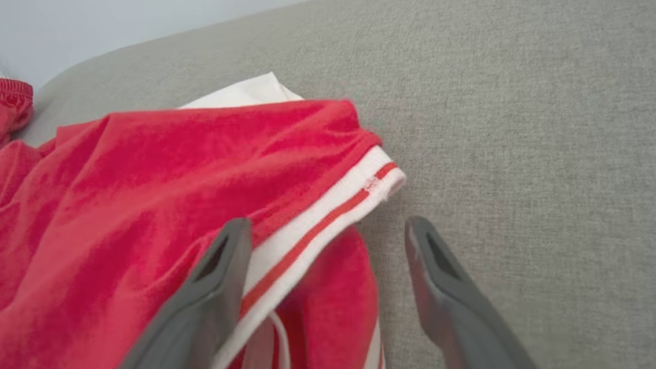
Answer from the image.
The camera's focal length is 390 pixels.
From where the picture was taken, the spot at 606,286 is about 112 millimetres away.
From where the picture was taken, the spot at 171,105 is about 284 millimetres away.
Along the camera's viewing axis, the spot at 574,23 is 186 millimetres out.
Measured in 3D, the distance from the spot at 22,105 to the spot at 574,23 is 473 millimetres.
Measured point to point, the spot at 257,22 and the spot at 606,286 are 326 millimetres apart.
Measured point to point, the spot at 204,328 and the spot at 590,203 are 127 millimetres apart.
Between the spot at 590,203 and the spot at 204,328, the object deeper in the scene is the spot at 590,203.
